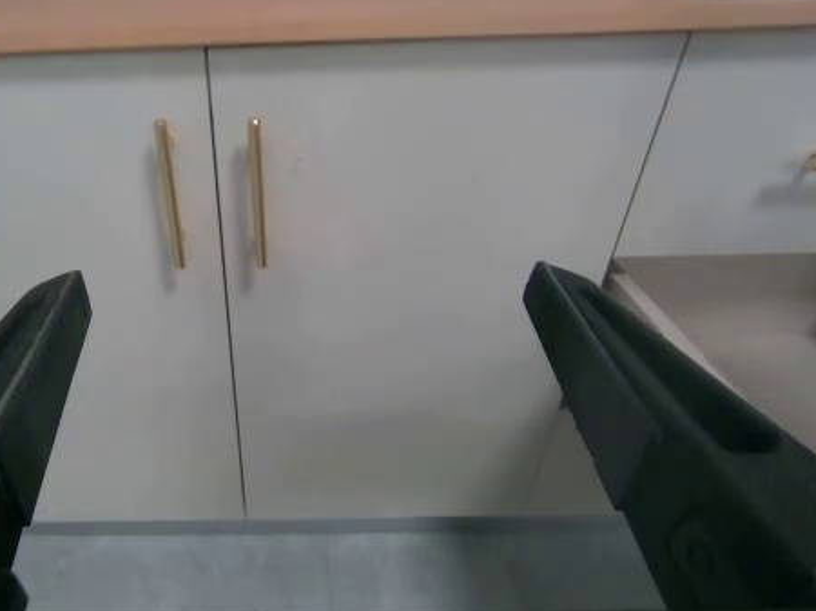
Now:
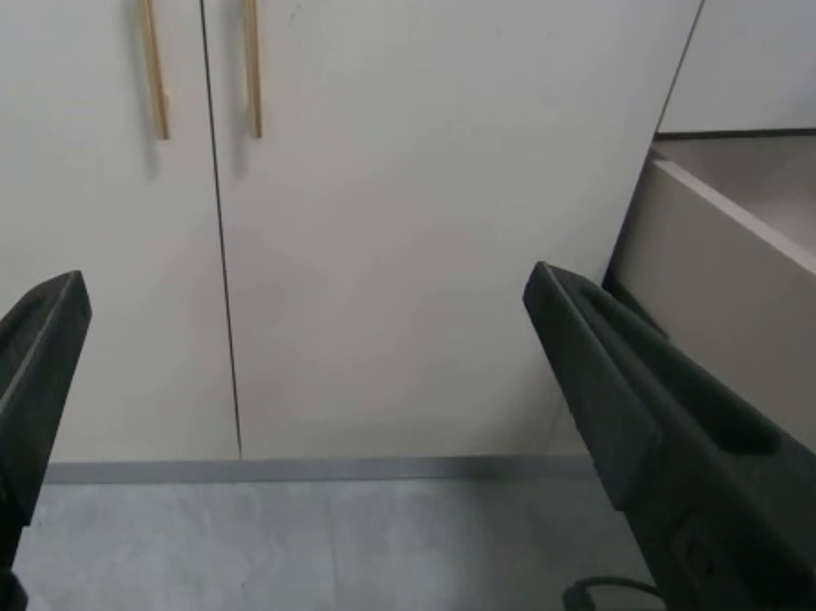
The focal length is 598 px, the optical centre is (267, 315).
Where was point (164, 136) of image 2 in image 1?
[180, 264]
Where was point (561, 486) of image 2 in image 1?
[540, 538]
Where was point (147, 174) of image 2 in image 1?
[164, 290]
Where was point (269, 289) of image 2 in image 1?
[272, 379]
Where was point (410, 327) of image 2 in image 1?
[399, 410]
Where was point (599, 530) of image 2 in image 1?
[573, 581]
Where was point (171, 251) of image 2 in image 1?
[184, 349]
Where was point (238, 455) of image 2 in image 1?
[242, 514]
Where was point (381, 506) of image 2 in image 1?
[374, 557]
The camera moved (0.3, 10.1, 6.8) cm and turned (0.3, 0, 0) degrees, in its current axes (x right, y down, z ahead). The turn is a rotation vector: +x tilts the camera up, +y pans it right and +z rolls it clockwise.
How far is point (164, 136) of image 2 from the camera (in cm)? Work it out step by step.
Match in image 1: (180, 264)
Lens distortion: small
Corrected for the turn = (180, 264) rotated by (-0.3, 0, 0) degrees = (180, 267)
Parallax in y = 267 − 136 = 131 px
Pixels from centre = 267 − 315 = -48 px
Depth = (focal length × move down − pixels from centre × move ahead) / parallax = (598 × 10.1 − (-48) × 6.8) / 131 = (6039.8 − (-326.4)) / 131 = 6366.2 / 131 = 48.6 cm
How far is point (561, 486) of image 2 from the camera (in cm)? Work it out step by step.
Match in image 1: (540, 538)
Lens distortion: small
Corrected for the turn = (540, 538) rotated by (-0.3, 0, 0) degrees = (541, 542)
Parallax in y = 542 − 486 = 56 px
Pixels from centre = 542 − 315 = 227 px
Depth = (focal length × move down − pixels from centre × move ahead) / parallax = (598 × 10.1 − 227 × 6.8) / 56 = (6039.8 − 1543.6) / 56 = 4496.2 / 56 = 80.3 cm
